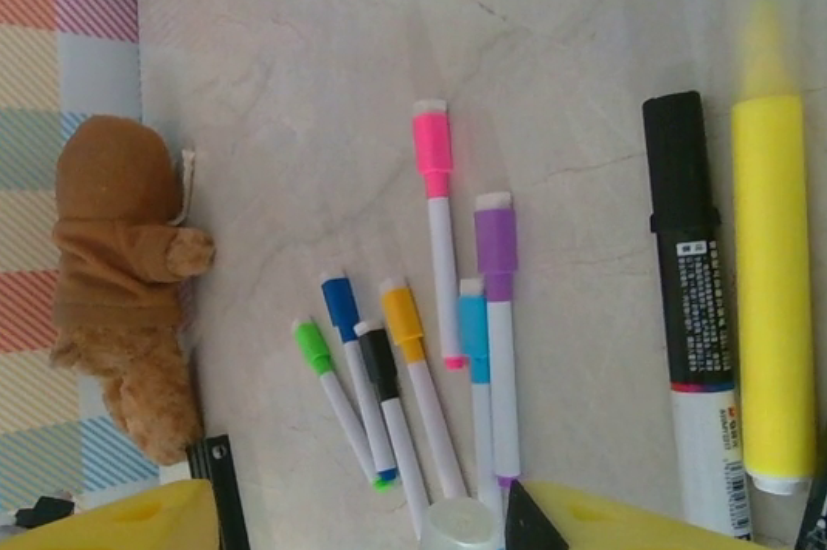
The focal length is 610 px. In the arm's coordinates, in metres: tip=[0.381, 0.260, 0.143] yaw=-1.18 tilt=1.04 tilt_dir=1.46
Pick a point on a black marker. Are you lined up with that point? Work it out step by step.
Black marker: pixel (684, 264)
Spot straight below the gripper: (733, 403)
Offset right in the picture ≈ -0.011 m
Offset up in the picture ≈ 0.036 m
Picture right, in the arm's axes = (cos(yaw), sin(yaw)) = (cos(-1.18), sin(-1.18)) = (0.381, -0.925)
Picture up, in the arm's axes = (-sin(yaw), cos(yaw)) = (0.925, 0.381)
Move = offset right × picture right + offset up × picture up = -0.011 × (0.381, -0.925) + 0.036 × (0.925, 0.381) = (0.029, 0.024) m
Target = tip + move = (0.381, 0.260) + (0.029, 0.024) = (0.410, 0.284) m
Length of the move = √(0.029² + 0.024²) = 0.038 m
Lined up (within 0.02 m)? 0.038 ≥ 0.02, so no
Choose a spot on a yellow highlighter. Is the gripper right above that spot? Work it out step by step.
Yellow highlighter: pixel (773, 281)
Spot straight below the gripper: (733, 403)
Offset right in the picture ≈ 0.010 m
Offset up in the picture ≈ 0.032 m
Picture right, in the arm's axes = (cos(yaw), sin(yaw)) = (cos(-1.18), sin(-1.18)) = (0.381, -0.925)
Picture up, in the arm's axes = (-sin(yaw), cos(yaw)) = (0.925, 0.381)
Move = offset right × picture right + offset up × picture up = 0.010 × (0.381, -0.925) + 0.032 × (0.925, 0.381) = (0.033, 0.003) m
Target = tip + move = (0.381, 0.260) + (0.033, 0.003) = (0.414, 0.263) m
Length of the move = √(0.033² + 0.003²) = 0.033 m
Lined up (within 0.02 m)? 0.033 ≥ 0.02, so no
